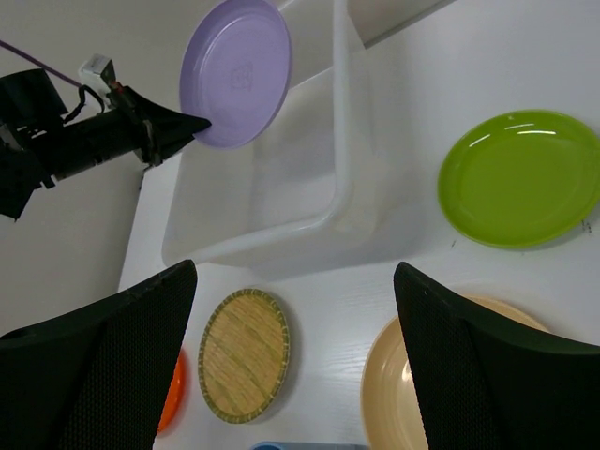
Operator: Now determine: point (366, 122) or point (552, 174), which is farther from the camera?
Robot: Point (366, 122).
Operator: 10 inches: is point (464, 294) farther than that from the camera?
Robot: Yep.
Operator: Can you tell me whether point (216, 115) or point (369, 372) is closer to the camera?
Robot: Point (369, 372).
Operator: Point (202, 59) or point (455, 290): which one is farther away from the camera?
Robot: Point (202, 59).
